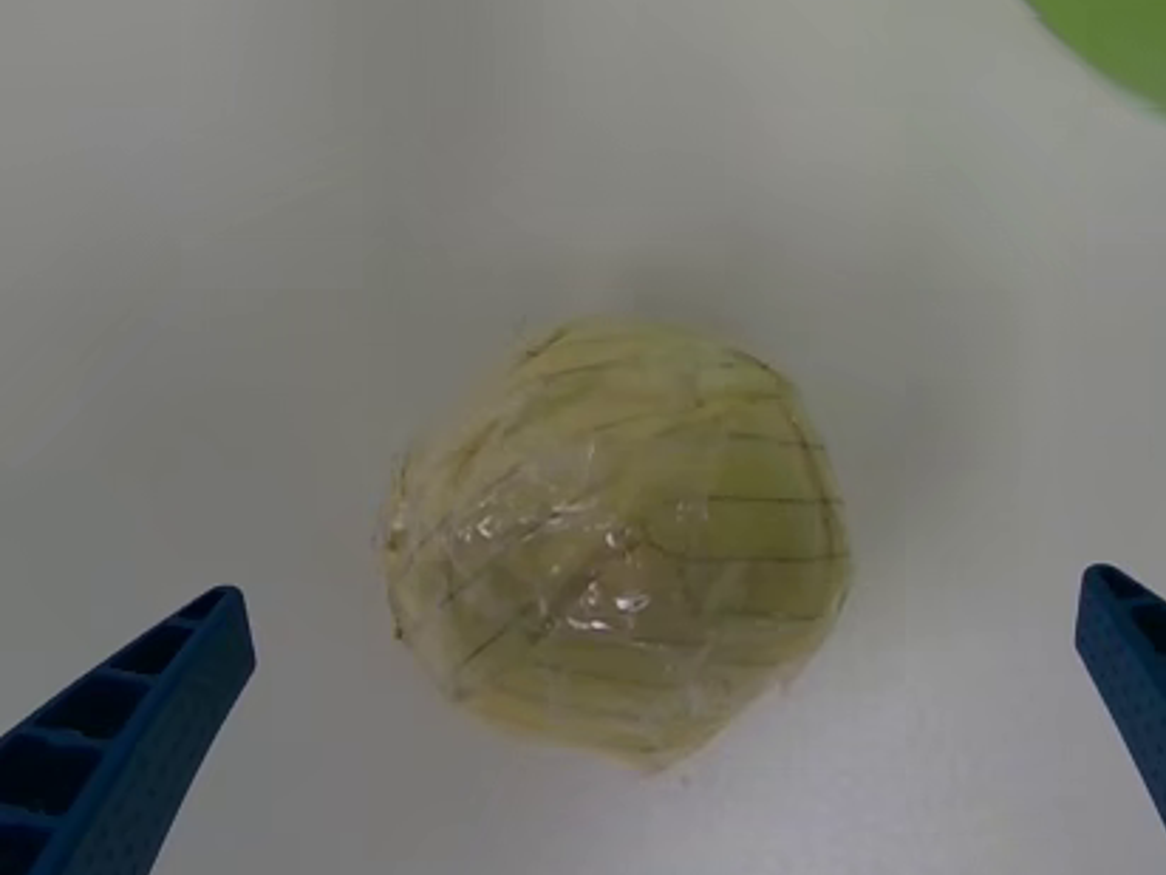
the trash_width ... 6cm
depth reading for the trash ... 14cm
